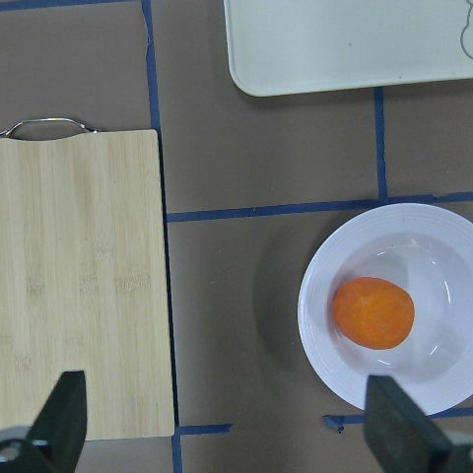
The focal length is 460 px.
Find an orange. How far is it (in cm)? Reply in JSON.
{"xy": [372, 309], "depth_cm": 43.5}
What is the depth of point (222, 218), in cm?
50.4
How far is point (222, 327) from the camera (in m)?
0.511
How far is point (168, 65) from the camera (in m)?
0.496
